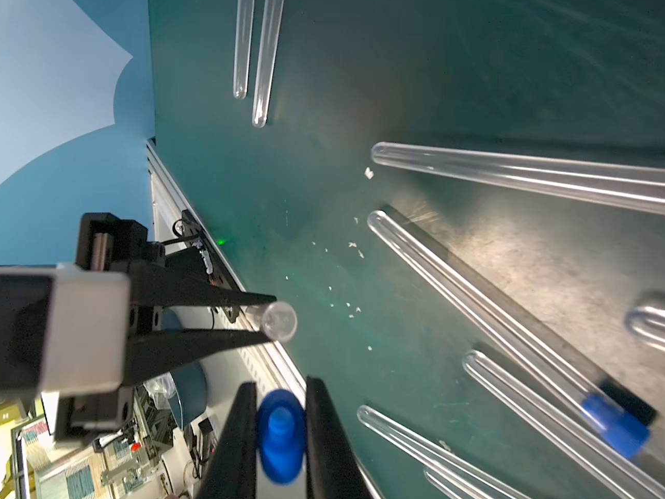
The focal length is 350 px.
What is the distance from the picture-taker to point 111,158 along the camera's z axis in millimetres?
624

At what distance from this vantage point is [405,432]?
1.008 ft

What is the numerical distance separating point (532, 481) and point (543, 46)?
0.727 feet

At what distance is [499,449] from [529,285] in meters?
0.107

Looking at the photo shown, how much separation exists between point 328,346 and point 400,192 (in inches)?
7.01

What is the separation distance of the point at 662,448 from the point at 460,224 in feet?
0.387

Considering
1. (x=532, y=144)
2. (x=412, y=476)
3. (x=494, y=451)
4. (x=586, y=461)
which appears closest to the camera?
(x=532, y=144)

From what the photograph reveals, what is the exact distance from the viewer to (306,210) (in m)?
0.320

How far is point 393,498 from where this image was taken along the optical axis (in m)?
0.350

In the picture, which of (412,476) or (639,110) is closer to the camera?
(639,110)

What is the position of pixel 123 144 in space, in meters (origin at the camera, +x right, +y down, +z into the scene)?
(-0.422, -0.196, 0.622)

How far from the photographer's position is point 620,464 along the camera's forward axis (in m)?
0.200

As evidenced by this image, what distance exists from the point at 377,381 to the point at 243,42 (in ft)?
1.036

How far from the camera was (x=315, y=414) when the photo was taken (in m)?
0.078

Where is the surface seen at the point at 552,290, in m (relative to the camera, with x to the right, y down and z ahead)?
(0.105, 0.017, 0.194)

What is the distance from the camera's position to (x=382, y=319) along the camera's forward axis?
29.0 cm

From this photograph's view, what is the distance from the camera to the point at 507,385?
228 mm

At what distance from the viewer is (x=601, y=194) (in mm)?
166

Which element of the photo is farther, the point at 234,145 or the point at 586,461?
the point at 234,145

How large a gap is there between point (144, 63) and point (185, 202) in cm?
24.6

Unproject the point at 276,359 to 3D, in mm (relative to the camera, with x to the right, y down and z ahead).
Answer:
(-75, 128, 453)

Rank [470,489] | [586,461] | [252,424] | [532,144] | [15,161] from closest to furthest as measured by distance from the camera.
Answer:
[252,424] → [532,144] → [586,461] → [470,489] → [15,161]

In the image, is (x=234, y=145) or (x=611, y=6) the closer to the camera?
(x=611, y=6)
